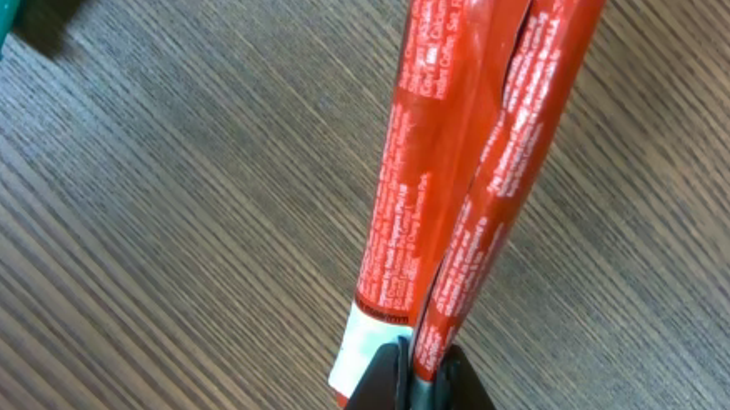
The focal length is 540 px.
**Question:** depth from camera for the spot at pixel 39,280
Write numbers in words.
**Answer:** Eighteen centimetres

**Question:** depth from camera for the spot at pixel 182,377
Write numbers in words.
**Answer:** Eighteen centimetres

**Question:** depth from camera for the spot at pixel 89,110
Write numbers in words.
**Answer:** Seventeen centimetres

**Question:** depth from camera for the spot at pixel 30,239
Write numbers in words.
**Answer:** Eighteen centimetres

